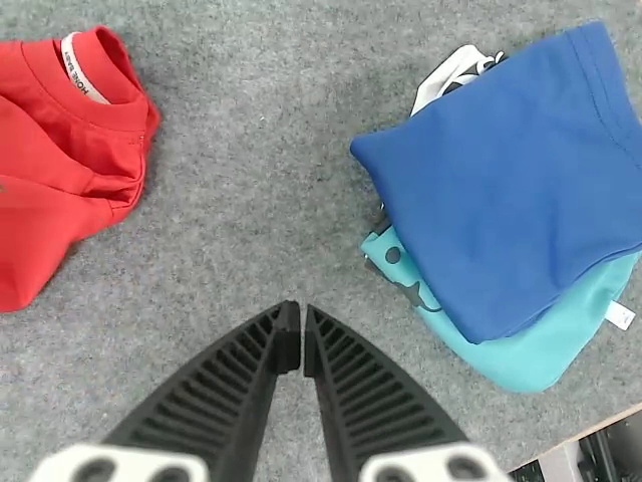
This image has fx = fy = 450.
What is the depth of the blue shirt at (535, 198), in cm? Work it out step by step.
Actual size ~ 12.9 cm
Endpoints: (474, 82), (577, 278)
Size in pixels = sqrt((577 - 474)**2 + (278 - 82)**2) = 221 px
Depth = focal length * actual size / size in pixels = 450 * 12.9 / 221 = 26.3 cm
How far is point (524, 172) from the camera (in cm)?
26.8
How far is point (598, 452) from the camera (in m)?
0.990
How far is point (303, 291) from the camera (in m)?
0.293
